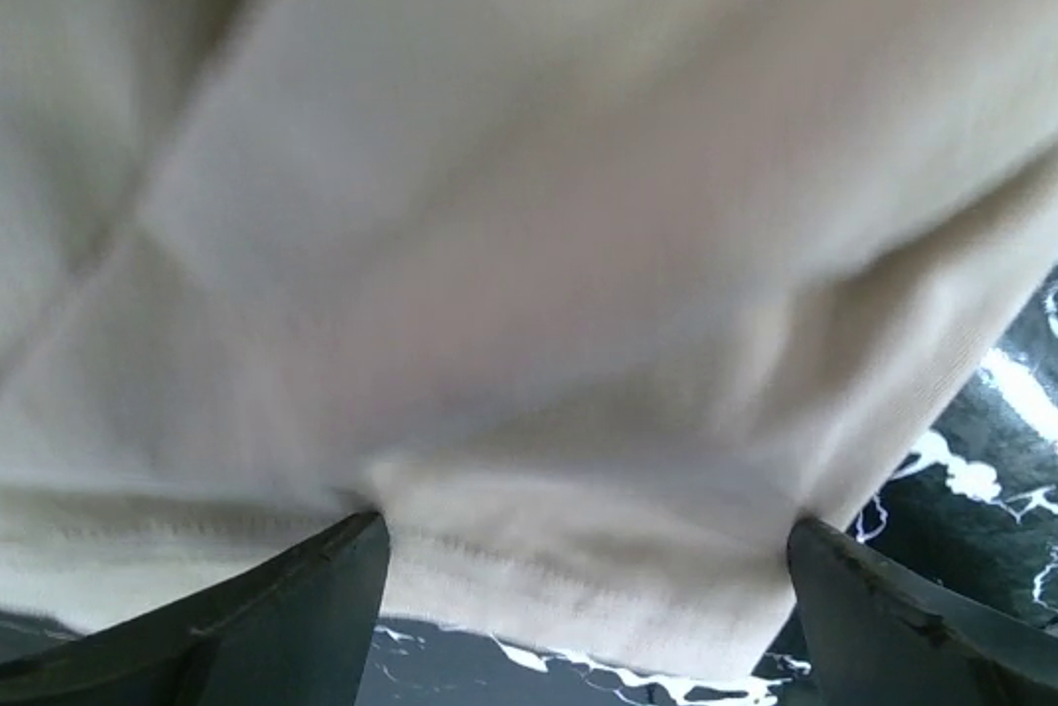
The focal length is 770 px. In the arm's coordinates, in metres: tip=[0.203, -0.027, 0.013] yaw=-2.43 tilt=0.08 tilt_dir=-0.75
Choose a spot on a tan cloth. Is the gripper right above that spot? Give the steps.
Tan cloth: pixel (586, 264)
Going straight down, the gripper lands at: (586, 538)
Error right in the picture ≈ 0.000 m
Error up in the picture ≈ 0.062 m
Picture right, in the arm's axes = (cos(yaw), sin(yaw)) = (cos(-2.43), sin(-2.43)) = (-0.757, -0.653)
Picture up, in the arm's axes = (-sin(yaw), cos(yaw)) = (0.653, -0.757)
Move = error right × picture right + error up × picture up = 0.000 × (-0.757, -0.653) + 0.062 × (0.653, -0.757) = (0.040, -0.047) m
Goal = tip + move = (0.203, -0.027) + (0.040, -0.047) = (0.243, -0.074) m
Distance to move = √(0.040² + (-0.047)²) = 0.062 m
Lined up (within 0.02 m)? 0.062 ≥ 0.02, so no
